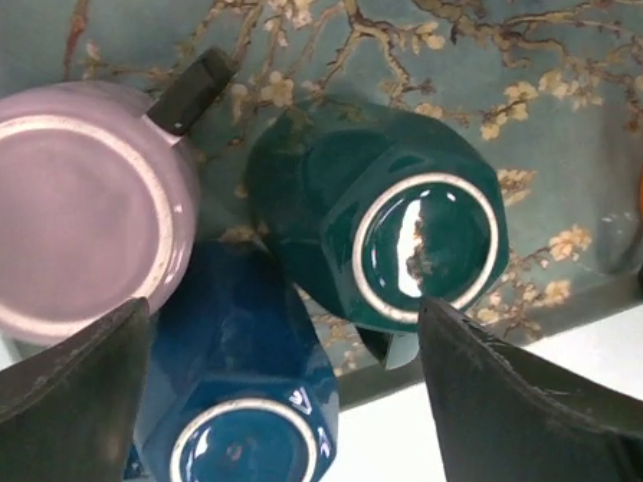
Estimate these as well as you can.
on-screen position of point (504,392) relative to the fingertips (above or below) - below
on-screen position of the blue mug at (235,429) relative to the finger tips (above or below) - below
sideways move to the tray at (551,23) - right by 0.13 m
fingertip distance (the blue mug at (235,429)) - 0.05 m
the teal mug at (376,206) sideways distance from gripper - right by 0.03 m
